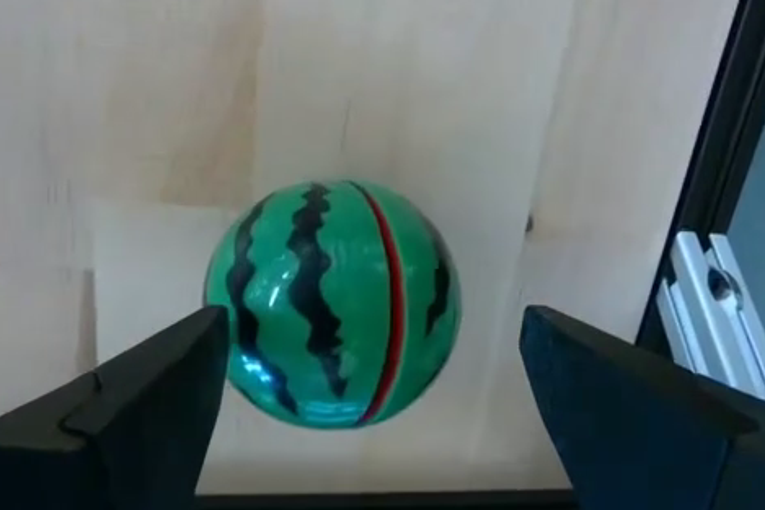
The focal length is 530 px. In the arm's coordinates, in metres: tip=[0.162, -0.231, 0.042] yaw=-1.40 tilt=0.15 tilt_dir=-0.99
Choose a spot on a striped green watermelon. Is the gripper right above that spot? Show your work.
Striped green watermelon: at (331, 276)
Where the gripper would land: (384, 327)
Error right in the picture ≈ -0.010 m
Error up in the picture ≈ 0.011 m
Picture right, in the arm's axes = (cos(yaw), sin(yaw)) = (cos(-1.40), sin(-1.40)) = (0.170, -0.985)
Picture up, in the arm's axes = (-sin(yaw), cos(yaw)) = (0.985, 0.170)
Move = error right × picture right + error up × picture up = -0.010 × (0.170, -0.985) + 0.011 × (0.985, 0.170) = (0.009, 0.012) m
Goal = tip + move = (0.162, -0.231) + (0.009, 0.012) = (0.171, -0.219) m
Length of the move = √(0.009² + 0.012²) = 0.015 m
Lined up (within 0.02 m)? 0.015 < 0.02, so yes
